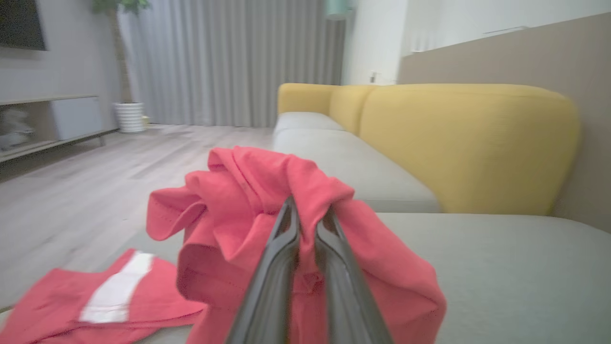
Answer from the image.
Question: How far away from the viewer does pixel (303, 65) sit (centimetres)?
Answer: 354.3 centimetres

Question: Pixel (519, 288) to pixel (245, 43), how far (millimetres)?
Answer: 3930 millimetres

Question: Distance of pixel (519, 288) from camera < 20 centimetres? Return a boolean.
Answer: False

